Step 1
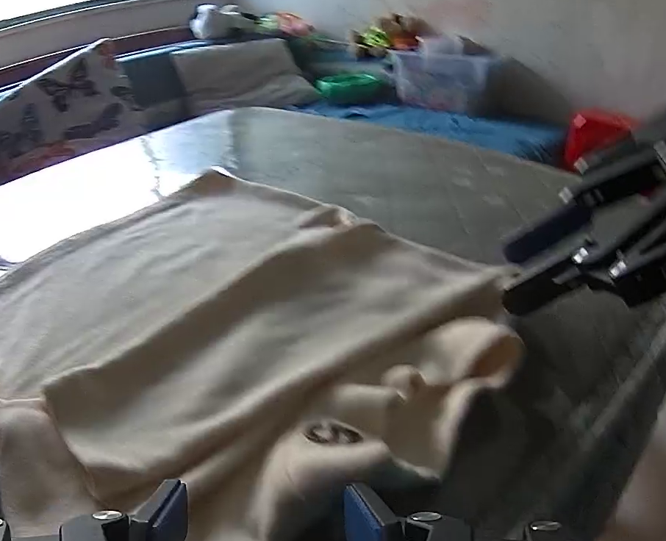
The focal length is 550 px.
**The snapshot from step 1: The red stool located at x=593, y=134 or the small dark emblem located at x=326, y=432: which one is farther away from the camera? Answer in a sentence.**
My answer is the red stool.

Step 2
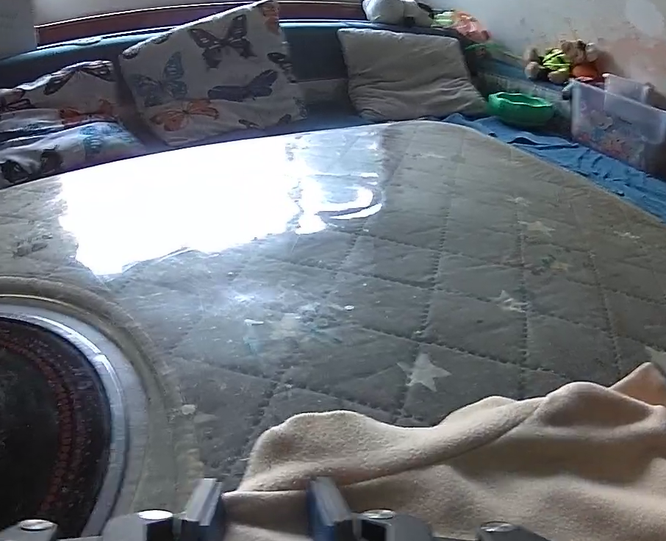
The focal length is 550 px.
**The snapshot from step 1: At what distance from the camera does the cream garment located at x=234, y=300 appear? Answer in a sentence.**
It's 26.9 cm away.

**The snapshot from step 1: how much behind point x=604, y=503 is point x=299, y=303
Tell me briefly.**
Around 8.0 cm, I think.

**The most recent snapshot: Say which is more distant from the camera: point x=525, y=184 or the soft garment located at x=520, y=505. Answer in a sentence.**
Point x=525, y=184 is further away.

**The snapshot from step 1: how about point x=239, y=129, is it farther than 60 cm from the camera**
Yes.

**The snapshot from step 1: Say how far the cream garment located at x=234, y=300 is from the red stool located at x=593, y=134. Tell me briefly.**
Estimated: 168.7 cm.

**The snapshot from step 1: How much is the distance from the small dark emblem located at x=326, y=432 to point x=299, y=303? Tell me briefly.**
Best guess: 9.4 cm.

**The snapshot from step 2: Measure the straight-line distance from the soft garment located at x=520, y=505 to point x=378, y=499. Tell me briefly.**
approx 4.4 cm

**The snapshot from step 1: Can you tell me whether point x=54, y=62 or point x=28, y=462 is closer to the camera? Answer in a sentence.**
That's point x=28, y=462.

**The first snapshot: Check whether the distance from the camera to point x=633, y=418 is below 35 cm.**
Yes.

